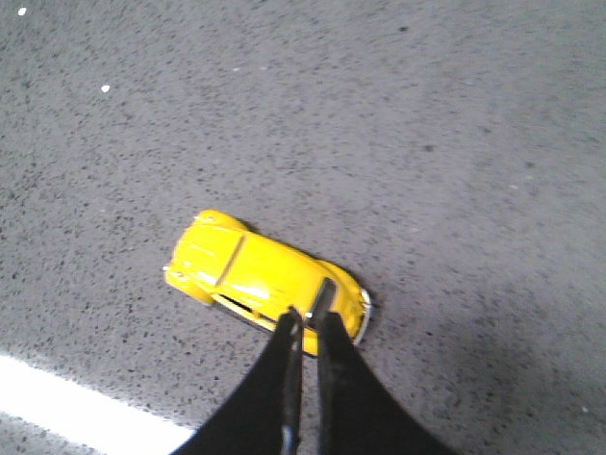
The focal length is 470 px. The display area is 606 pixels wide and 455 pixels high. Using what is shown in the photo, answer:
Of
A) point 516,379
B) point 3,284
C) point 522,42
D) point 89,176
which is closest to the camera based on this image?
point 516,379

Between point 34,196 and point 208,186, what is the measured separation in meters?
0.102

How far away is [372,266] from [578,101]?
0.172m

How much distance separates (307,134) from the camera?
29.4 centimetres

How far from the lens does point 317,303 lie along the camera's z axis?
0.231 m

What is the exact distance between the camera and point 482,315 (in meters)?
0.256

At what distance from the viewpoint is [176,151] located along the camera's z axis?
0.956 feet

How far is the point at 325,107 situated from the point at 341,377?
24.0cm

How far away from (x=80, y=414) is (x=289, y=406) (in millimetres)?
211

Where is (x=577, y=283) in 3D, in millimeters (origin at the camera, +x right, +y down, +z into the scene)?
(151, 31, 261)

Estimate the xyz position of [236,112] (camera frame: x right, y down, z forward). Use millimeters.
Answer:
(-43, -74, 300)

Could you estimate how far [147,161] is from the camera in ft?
0.950

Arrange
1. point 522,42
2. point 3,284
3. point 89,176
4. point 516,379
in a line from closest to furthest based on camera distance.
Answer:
point 516,379, point 3,284, point 89,176, point 522,42

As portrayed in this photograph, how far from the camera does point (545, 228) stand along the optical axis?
0.889 ft

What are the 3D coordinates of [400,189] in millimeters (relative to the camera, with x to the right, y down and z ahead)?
(58, -23, 281)

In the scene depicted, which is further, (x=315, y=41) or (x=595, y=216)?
(x=315, y=41)

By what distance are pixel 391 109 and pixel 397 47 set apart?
48mm

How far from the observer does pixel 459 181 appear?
11.08 inches

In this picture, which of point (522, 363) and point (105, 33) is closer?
point (522, 363)

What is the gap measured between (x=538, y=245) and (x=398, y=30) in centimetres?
16.8

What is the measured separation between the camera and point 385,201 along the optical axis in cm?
27.8

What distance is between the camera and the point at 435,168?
0.934 feet

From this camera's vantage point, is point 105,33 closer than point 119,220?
No
